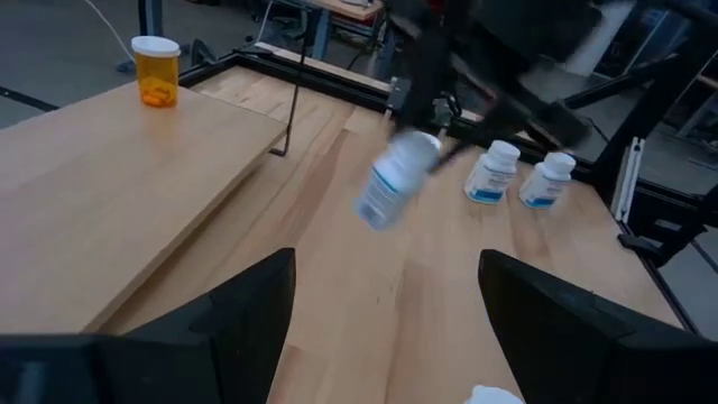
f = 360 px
The photo places the white medicine bottle at (491, 174) at a depth of 49.6 cm.
The photo places the small orange bottle at (155, 49) at a depth of 37.9 cm.
Aiming the tool tip at the small orange bottle at (155, 49) without moving forward requires 22.8 cm left and 8.0 cm up.
The arm's lateral step to align the jaws with the white medicine bottle at (491, 174) is 16.6 cm right.
